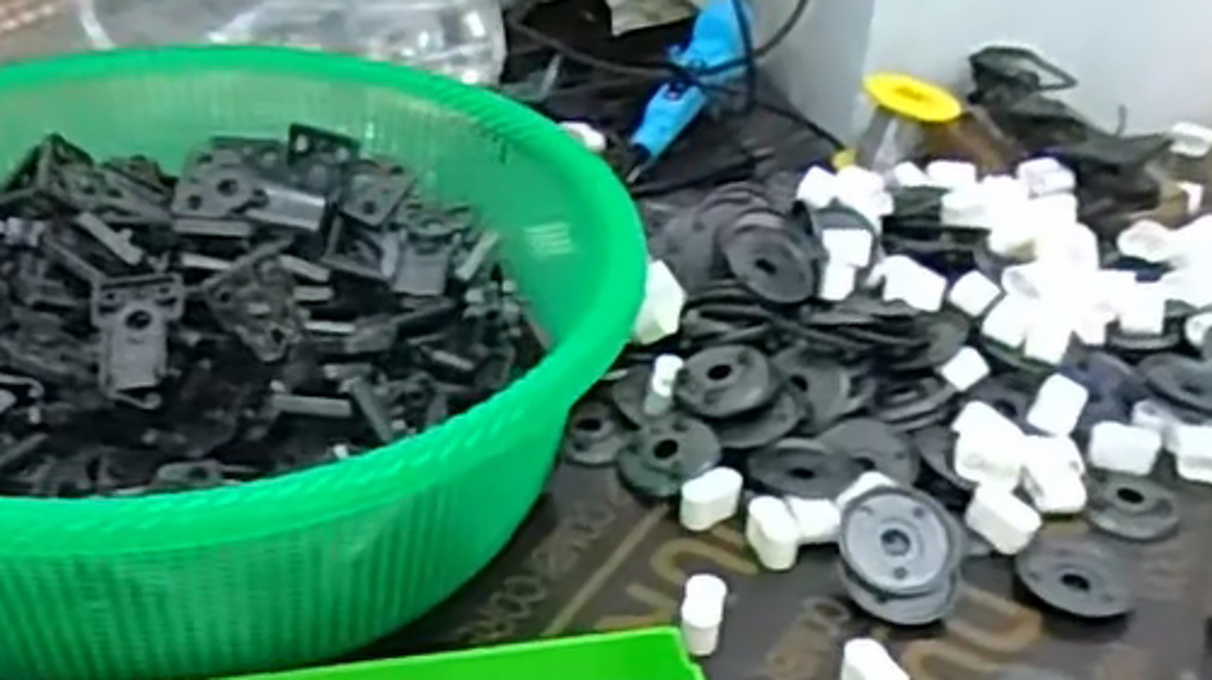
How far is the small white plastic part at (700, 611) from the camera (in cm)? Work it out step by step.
Edge pixels: (708, 573), (693, 657)
Real size ≈ 3.0 cm
Size in the image = √((708 − 693)² + (657 − 573)²) = 85 px
Focal length ≈ 1390 px
Distance from the camera = focal length × real size / size in the image = 1390 × 3.0 / 85 = 49.1 cm
